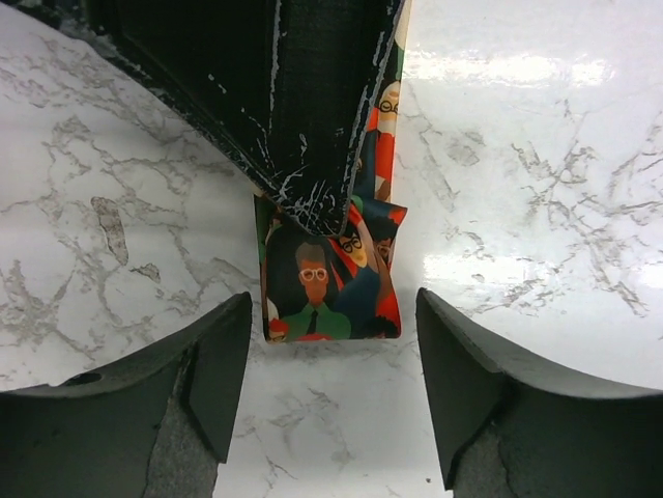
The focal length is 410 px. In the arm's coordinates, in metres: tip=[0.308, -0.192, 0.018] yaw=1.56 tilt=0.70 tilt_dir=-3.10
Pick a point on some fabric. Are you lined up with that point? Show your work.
Fabric: at (325, 287)
Where the gripper would land, going straight down: (332, 301)
Gap right in the picture ≈ -0.002 m
Gap up in the picture ≈ 0.009 m
Picture right, in the arm's axes = (cos(yaw), sin(yaw)) = (cos(1.56), sin(1.56)) = (0.011, 1.000)
Picture up, in the arm's axes = (-sin(yaw), cos(yaw)) = (-1.000, 0.011)
Move = gap right · picture right + gap up · picture up = -0.002 · (0.011, 1.000) + 0.009 · (-1.000, 0.011) = (-0.009, -0.002) m
Target = tip + move = (0.308, -0.192) + (-0.009, -0.002) = (0.299, -0.194) m
Length of the move = √((-0.009)² + (-0.002)²) = 0.009 m
Lined up (within 0.02 m)? 0.009 < 0.02, so yes
